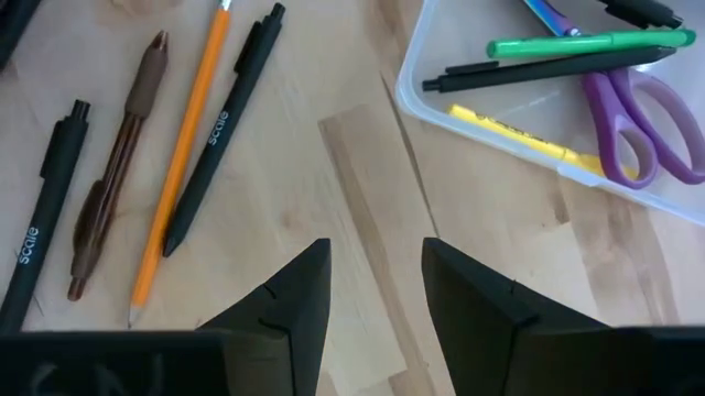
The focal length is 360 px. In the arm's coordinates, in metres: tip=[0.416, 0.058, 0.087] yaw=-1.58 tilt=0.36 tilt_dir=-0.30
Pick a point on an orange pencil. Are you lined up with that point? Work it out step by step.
Orange pencil: pixel (221, 21)
Spot straight below the gripper: (350, 228)
Gap right in the picture: about -0.071 m
Gap up in the picture: about 0.111 m
Picture right, in the arm's axes = (cos(yaw), sin(yaw)) = (cos(-1.58), sin(-1.58)) = (-0.009, -1.000)
Picture up, in the arm's axes = (-sin(yaw), cos(yaw)) = (1.000, -0.009)
Move = gap right * picture right + gap up * picture up = -0.071 * (-0.009, -1.000) + 0.111 * (1.000, -0.009) = (0.112, 0.070) m
Goal = tip + move = (0.416, 0.058) + (0.112, 0.070) = (0.528, 0.128) m
Length of the move = sqrt(0.112^2 + 0.070^2) = 0.132 m
Lined up (within 0.02 m)? 0.132 >= 0.02, so no
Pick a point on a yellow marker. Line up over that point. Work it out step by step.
Yellow marker: pixel (586, 161)
Spot straight below the gripper: (350, 228)
Gap right in the picture: about 0.144 m
Gap up in the picture: about 0.041 m
Picture right, in the arm's axes = (cos(yaw), sin(yaw)) = (cos(-1.58), sin(-1.58)) = (-0.009, -1.000)
Picture up, in the arm's axes = (-sin(yaw), cos(yaw)) = (1.000, -0.009)
Move = gap right * picture right + gap up * picture up = 0.144 * (-0.009, -1.000) + 0.041 * (1.000, -0.009) = (0.040, -0.144) m
Goal = tip + move = (0.416, 0.058) + (0.040, -0.144) = (0.456, -0.086) m
Length of the move = sqrt(0.040^2 + (-0.144)^2) = 0.149 m
Lined up already (within 0.02 m)? 0.149 >= 0.02, so no
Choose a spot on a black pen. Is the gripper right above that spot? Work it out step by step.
Black pen: pixel (72, 127)
Spot straight below the gripper: (350, 228)
Gap right in the picture: about -0.142 m
Gap up in the picture: about 0.053 m
Picture right, in the arm's axes = (cos(yaw), sin(yaw)) = (cos(-1.58), sin(-1.58)) = (-0.009, -1.000)
Picture up, in the arm's axes = (-sin(yaw), cos(yaw)) = (1.000, -0.009)
Move = gap right * picture right + gap up * picture up = -0.142 * (-0.009, -1.000) + 0.053 * (1.000, -0.009) = (0.054, 0.142) m
Goal = tip + move = (0.416, 0.058) + (0.054, 0.142) = (0.470, 0.200) m
Length of the move = sqrt(0.054^2 + 0.142^2) = 0.152 m
Lined up (within 0.02 m)? 0.152 >= 0.02, so no
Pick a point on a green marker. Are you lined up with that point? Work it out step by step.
Green marker: pixel (615, 40)
Spot straight below the gripper: (350, 228)
Gap right in the picture: about 0.148 m
Gap up in the picture: about 0.108 m
Picture right, in the arm's axes = (cos(yaw), sin(yaw)) = (cos(-1.58), sin(-1.58)) = (-0.009, -1.000)
Picture up, in the arm's axes = (-sin(yaw), cos(yaw)) = (1.000, -0.009)
Move = gap right * picture right + gap up * picture up = 0.148 * (-0.009, -1.000) + 0.108 * (1.000, -0.009) = (0.107, -0.149) m
Goal = tip + move = (0.416, 0.058) + (0.107, -0.149) = (0.523, -0.091) m
Length of the move = sqrt(0.107^2 + (-0.149)^2) = 0.183 m
Lined up (within 0.02 m)? 0.183 >= 0.02, so no
